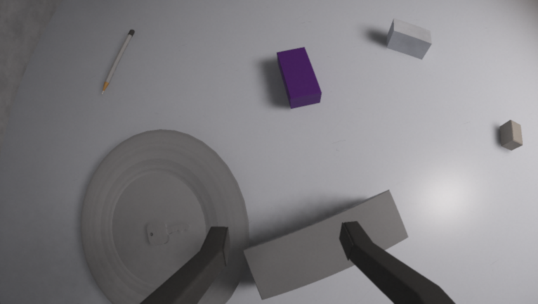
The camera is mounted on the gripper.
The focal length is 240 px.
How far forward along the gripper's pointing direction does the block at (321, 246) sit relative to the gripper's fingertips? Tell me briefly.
Around 3.7 centimeters forward.

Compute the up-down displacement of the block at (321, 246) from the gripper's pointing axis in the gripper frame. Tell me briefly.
About 4.4 centimeters down.

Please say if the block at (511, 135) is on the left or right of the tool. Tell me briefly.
right

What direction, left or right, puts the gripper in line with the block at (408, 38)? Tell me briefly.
That's right.

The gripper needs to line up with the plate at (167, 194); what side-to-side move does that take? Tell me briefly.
11.3 centimeters left, more or less.

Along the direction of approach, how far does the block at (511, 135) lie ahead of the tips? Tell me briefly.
Estimated 8.9 centimeters.

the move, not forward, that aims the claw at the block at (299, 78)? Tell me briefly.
The offset is 2.7 centimeters right and 6.5 centimeters up.

